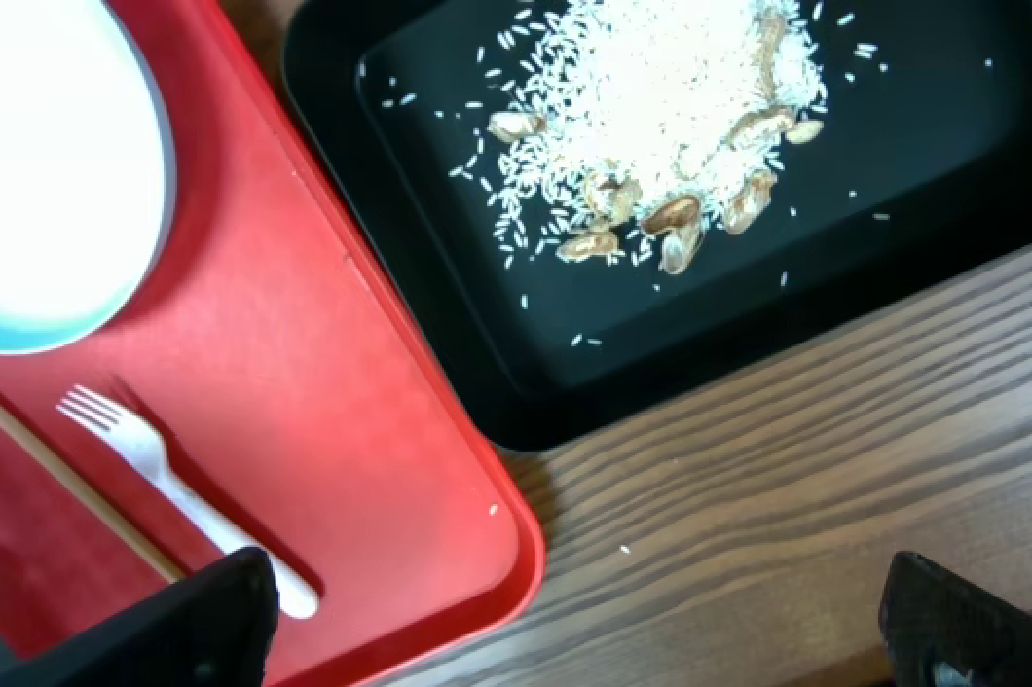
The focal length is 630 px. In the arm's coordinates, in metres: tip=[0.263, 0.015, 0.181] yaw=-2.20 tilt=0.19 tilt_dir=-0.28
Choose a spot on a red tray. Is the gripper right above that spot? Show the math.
Red tray: at (261, 351)
Going straight down, the gripper lands at: (608, 322)
Gap right in the image ≈ -0.164 m
Gap up in the image ≈ -0.018 m
Image right, in the arm's axes = (cos(yaw), sin(yaw)) = (cos(-2.20), sin(-2.20)) = (-0.589, -0.808)
Image up, in the arm's axes = (-sin(yaw), cos(yaw)) = (0.808, -0.589)
Move = gap right × image right + gap up × image up = -0.164 × (-0.589, -0.808) + (-0.018) × (0.808, -0.589) = (0.082, 0.143) m
New position = tip + move = (0.263, 0.015) + (0.082, 0.143) = (0.345, 0.158) m
Length of the move = √(0.082² + 0.143²) = 0.165 m
Lined up (within 0.02 m)? 0.165 ≥ 0.02, so no
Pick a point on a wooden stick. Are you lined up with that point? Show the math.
Wooden stick: at (71, 479)
Going straight down, the gripper lands at: (608, 322)
Gap right in the image ≈ -0.276 m
Gap up in the image ≈ -0.090 m
Image right, in the arm's axes = (cos(yaw), sin(yaw)) = (cos(-2.20), sin(-2.20)) = (-0.589, -0.808)
Image up, in the arm's axes = (-sin(yaw), cos(yaw)) = (0.808, -0.589)
Move = gap right × image right + gap up × image up = -0.276 × (-0.589, -0.808) + (-0.090) × (0.808, -0.589) = (0.090, 0.276) m
New position = tip + move = (0.263, 0.015) + (0.090, 0.276) = (0.353, 0.291) m
Length of the move = √(0.090² + 0.276²) = 0.290 m
Lined up (within 0.02 m)? 0.290 ≥ 0.02, so no
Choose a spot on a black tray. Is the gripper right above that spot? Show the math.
Black tray: at (1019, 127)
Going straight down, the gripper lands at: (608, 322)
Gap right in the image ≈ 0.159 m
Gap up in the image ≈ 0.082 m
Image right, in the arm's axes = (cos(yaw), sin(yaw)) = (cos(-2.20), sin(-2.20)) = (-0.589, -0.808)
Image up, in the arm's axes = (-sin(yaw), cos(yaw)) = (0.808, -0.589)
Move = gap right × image right + gap up × image up = 0.159 × (-0.589, -0.808) + 0.082 × (0.808, -0.589) = (-0.027, -0.177) m
New position = tip + move = (0.263, 0.015) + (-0.027, -0.177) = (0.236, -0.162) m
Length of the move = √((-0.027)² + (-0.177)²) = 0.179 m
Lined up (within 0.02 m)? 0.179 ≥ 0.02, so no
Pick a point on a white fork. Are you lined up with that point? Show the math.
White fork: at (119, 427)
Going straight down, the gripper lands at: (608, 322)
Gap right in the image ≈ -0.241 m
Gap up in the image ≈ -0.058 m
Image right, in the arm's axes = (cos(yaw), sin(yaw)) = (cos(-2.20), sin(-2.20)) = (-0.589, -0.808)
Image up, in the arm's axes = (-sin(yaw), cos(yaw)) = (0.808, -0.589)
Move = gap right × image right + gap up × image up = -0.241 × (-0.589, -0.808) + (-0.058) × (0.808, -0.589) = (0.095, 0.229) m
New position = tip + move = (0.263, 0.015) + (0.095, 0.229) = (0.358, 0.244) m
Length of the move = √(0.095² + 0.229²) = 0.248 m
Lined up (within 0.02 m)? 0.248 ≥ 0.02, so no
